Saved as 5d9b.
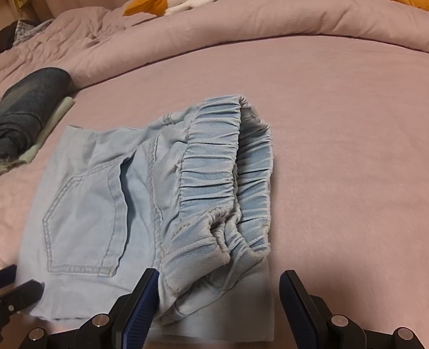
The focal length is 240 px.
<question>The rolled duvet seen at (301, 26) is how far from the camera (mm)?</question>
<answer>approximately 350 mm</answer>
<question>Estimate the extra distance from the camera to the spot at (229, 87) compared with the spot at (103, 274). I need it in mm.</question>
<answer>approximately 145 mm</answer>
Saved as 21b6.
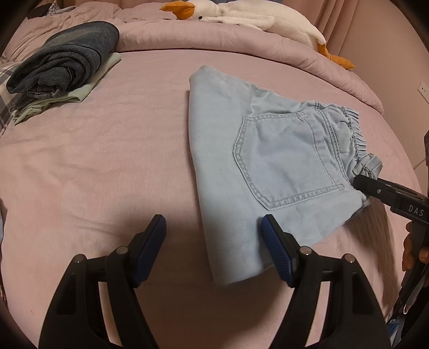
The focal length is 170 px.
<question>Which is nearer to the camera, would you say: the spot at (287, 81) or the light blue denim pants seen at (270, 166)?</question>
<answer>the light blue denim pants seen at (270, 166)</answer>
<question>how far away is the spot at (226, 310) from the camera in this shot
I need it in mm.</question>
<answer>approximately 82 mm</answer>
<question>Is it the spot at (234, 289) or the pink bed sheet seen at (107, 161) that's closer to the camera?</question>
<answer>the spot at (234, 289)</answer>
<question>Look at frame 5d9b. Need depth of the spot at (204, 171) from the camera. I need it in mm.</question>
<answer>approximately 125 mm</answer>
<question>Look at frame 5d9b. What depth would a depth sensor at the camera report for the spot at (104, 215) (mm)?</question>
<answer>approximately 165 mm</answer>
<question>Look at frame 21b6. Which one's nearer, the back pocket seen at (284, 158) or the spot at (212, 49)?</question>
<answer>the back pocket seen at (284, 158)</answer>
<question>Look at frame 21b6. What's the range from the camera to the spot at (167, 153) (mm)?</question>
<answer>approximately 141 mm</answer>
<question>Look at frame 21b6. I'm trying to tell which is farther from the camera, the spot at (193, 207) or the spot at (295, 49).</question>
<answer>the spot at (295, 49)</answer>
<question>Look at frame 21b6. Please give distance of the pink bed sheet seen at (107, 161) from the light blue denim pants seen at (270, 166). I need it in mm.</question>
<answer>approximately 145 mm</answer>
